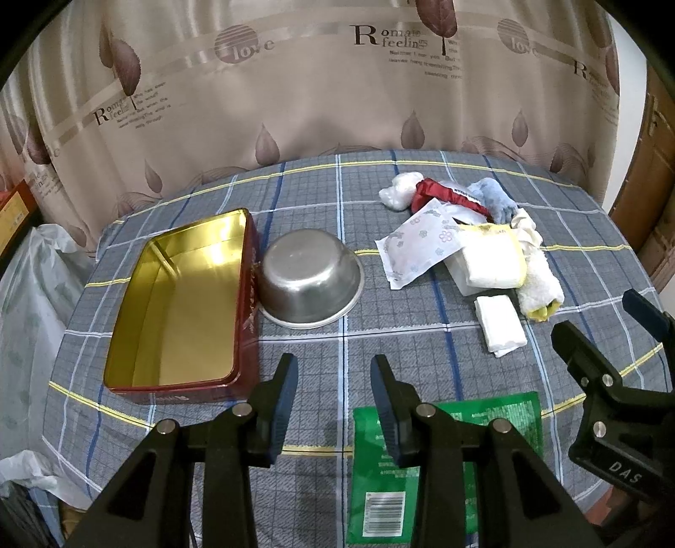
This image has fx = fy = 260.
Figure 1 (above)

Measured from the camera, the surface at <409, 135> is 424 millimeters away.
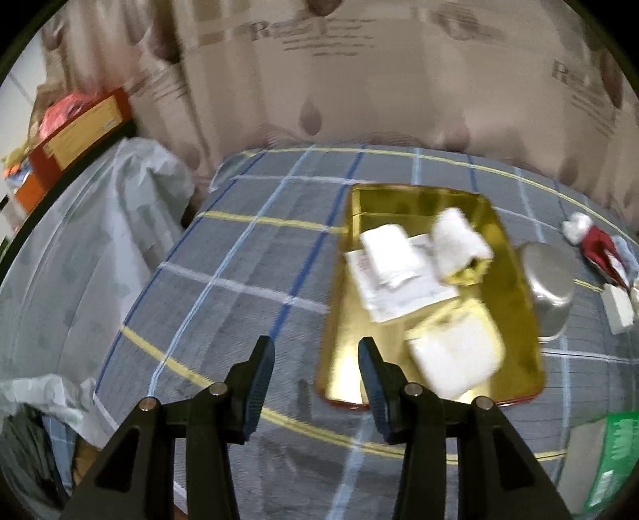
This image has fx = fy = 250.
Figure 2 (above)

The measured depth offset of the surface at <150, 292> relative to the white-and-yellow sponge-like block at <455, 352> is 119 millimeters.
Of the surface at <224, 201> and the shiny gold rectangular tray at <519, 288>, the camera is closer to the shiny gold rectangular tray at <519, 288>.
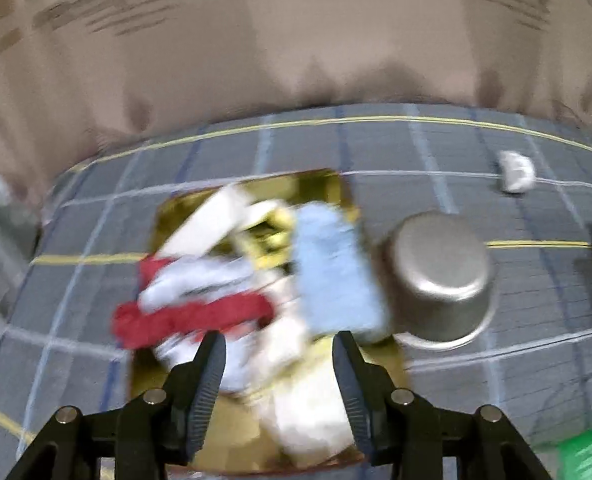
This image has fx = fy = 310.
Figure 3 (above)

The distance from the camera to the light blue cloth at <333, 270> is 214 millimeters.
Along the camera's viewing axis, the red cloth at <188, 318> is 184 millimeters out.
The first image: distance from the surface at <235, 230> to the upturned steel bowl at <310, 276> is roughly 170 millimeters
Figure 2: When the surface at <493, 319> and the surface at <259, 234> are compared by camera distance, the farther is the surface at <259, 234>.
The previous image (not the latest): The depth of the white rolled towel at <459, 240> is 194 millimeters.
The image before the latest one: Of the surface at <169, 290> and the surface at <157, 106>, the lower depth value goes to the surface at <169, 290>.
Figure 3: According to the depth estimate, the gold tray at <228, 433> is 180 millimeters from the camera.
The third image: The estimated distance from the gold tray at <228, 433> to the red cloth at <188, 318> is 88 millimeters.
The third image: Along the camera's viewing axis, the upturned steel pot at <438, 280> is 200 millimeters out.
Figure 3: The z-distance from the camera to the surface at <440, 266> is 207 millimeters.
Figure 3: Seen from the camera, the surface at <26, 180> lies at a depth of 385 millimeters.
